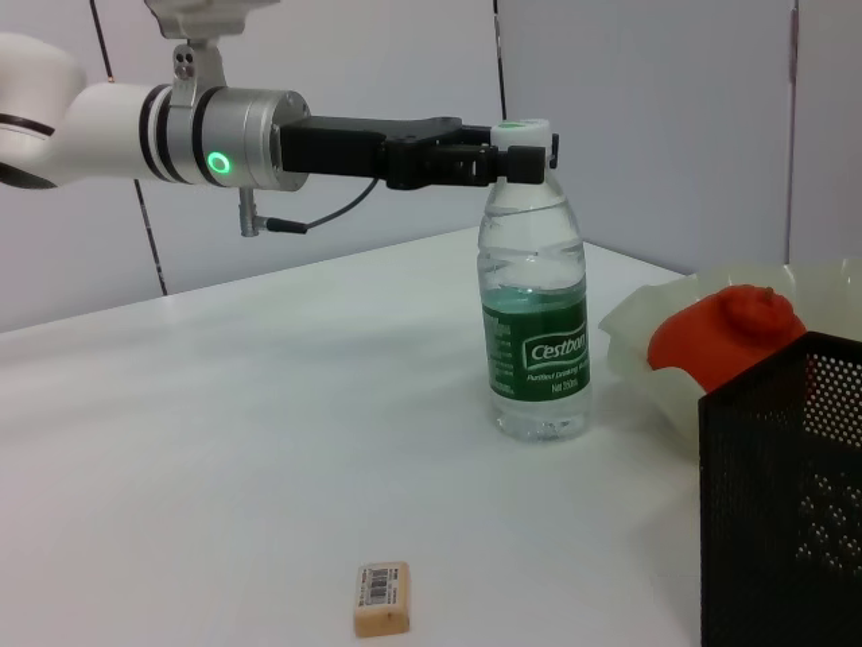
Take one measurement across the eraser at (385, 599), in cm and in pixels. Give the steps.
True size ≈ 2.2 cm
Opposite edges: (358, 600), (409, 599)
Size in pixels = sqrt((409 - 358)^2 + (600 - 599)^2) = 51 px
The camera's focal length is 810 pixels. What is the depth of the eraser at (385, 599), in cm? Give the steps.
Distance from the camera = focal length * true size / size in pixels = 810 * 2.2 / 51 = 34.9 cm
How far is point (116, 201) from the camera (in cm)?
82.4
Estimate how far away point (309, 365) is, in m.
0.63
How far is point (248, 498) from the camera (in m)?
0.46
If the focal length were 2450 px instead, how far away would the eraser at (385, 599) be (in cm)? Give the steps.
Distance from the camera = focal length * true size / size in pixels = 2450 * 2.2 / 51 = 105.7 cm
